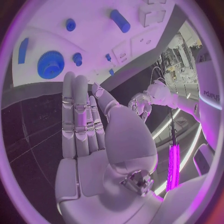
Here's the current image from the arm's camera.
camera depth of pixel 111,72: 28 centimetres.
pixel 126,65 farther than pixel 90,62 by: 15 centimetres.
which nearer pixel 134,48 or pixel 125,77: Pixel 134,48.
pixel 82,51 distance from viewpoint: 11 centimetres.
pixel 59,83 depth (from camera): 16 centimetres.
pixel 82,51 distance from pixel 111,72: 18 centimetres.
